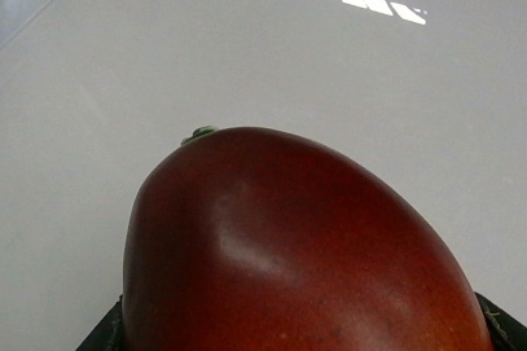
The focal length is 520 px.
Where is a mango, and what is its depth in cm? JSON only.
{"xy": [307, 323], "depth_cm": 6.8}
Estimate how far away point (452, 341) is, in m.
0.071
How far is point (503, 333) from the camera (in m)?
0.083
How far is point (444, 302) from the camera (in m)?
0.074
